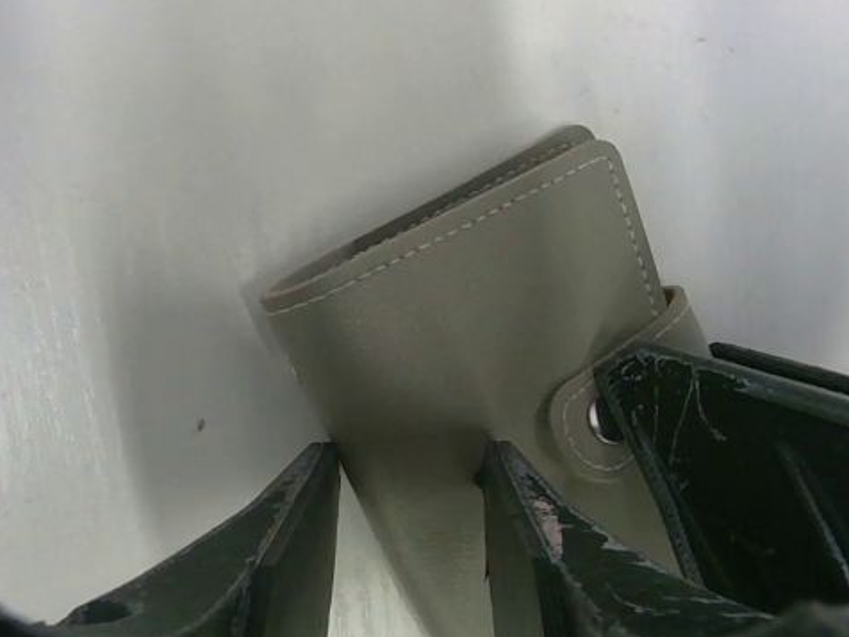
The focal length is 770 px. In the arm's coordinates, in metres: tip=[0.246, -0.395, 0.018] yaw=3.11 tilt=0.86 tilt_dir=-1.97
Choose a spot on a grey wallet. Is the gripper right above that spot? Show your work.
Grey wallet: pixel (448, 325)
Where the gripper would land: (410, 459)
Offset right in the image ~ 0.005 m
Offset up in the image ~ 0.025 m
Image right, in the arm's axes = (cos(yaw), sin(yaw)) = (cos(3.11), sin(3.11)) = (-1.000, 0.032)
Image up, in the arm's axes = (-sin(yaw), cos(yaw)) = (-0.032, -1.000)
Move = offset right * image right + offset up * image up = 0.005 * (-1.000, 0.032) + 0.025 * (-0.032, -1.000) = (-0.006, -0.025) m
Goal = tip + move = (0.246, -0.395) + (-0.006, -0.025) = (0.240, -0.420) m
Distance to move = sqrt((-0.006)**2 + (-0.025)**2) = 0.026 m
Lined up (within 0.02 m)? 0.026 >= 0.02, so no
